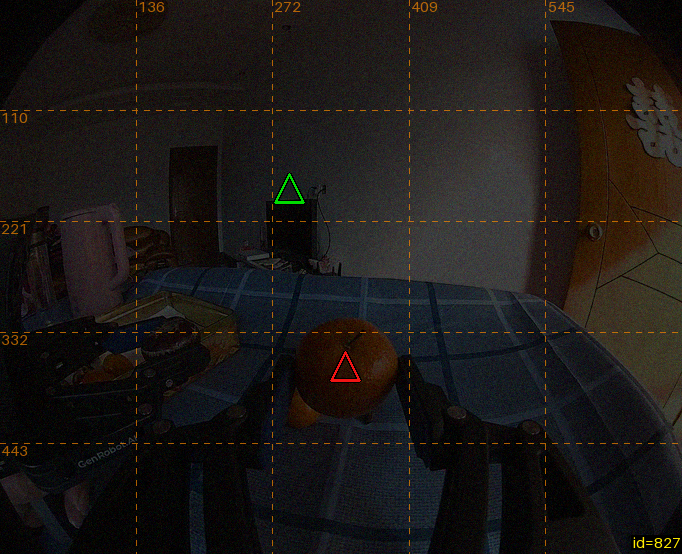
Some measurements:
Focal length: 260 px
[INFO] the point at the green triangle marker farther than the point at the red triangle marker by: 2120 mm
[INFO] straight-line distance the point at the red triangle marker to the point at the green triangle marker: 2392 mm
